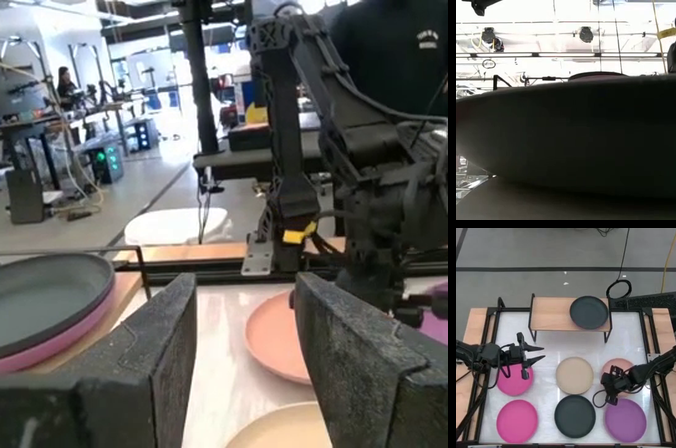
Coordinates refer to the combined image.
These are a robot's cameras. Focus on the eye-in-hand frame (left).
Q: Work out how the tool tip must move in its own frame to touch the pinkish plate @ (41,356). Reply in plain English.
A: 5.8 inches to the left, 6.0 inches down and 6.8 inches forward in the hand's frame.
